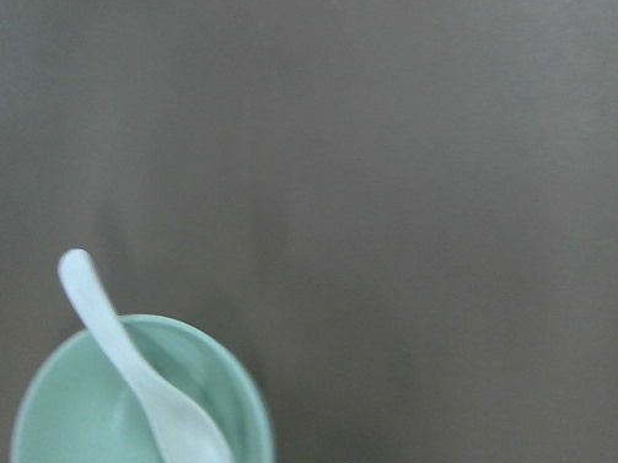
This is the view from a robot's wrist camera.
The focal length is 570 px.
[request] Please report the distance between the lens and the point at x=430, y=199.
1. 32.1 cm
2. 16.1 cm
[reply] 1
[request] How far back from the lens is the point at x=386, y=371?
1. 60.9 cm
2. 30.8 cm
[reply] 2
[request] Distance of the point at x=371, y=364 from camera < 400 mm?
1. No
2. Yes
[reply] 2
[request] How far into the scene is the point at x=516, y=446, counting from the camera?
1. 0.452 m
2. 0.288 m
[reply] 2
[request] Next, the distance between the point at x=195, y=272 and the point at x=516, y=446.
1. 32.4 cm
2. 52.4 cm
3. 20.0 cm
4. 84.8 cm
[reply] 3
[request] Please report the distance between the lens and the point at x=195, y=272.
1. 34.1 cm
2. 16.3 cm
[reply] 1
